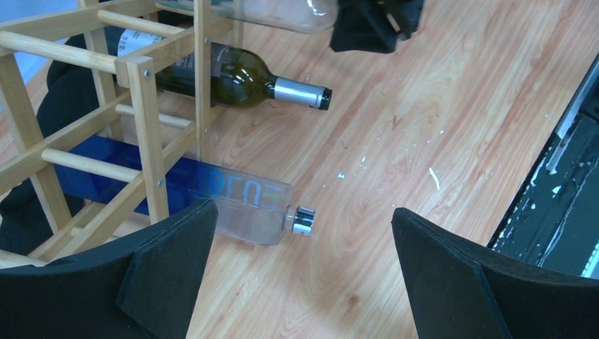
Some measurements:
For the light wooden wine rack located at (30,34) to be kept by the crop, which half of the frame should be trimmed off, right or left?
[a] left [b] right
b
Ranked by vertical place in the image, with rank 1 nearest the top edge, which of the silver cap located at (304,212) or the bottle located at (244,84) has the higher-numbered rank?
[a] the silver cap [b] the bottle
a
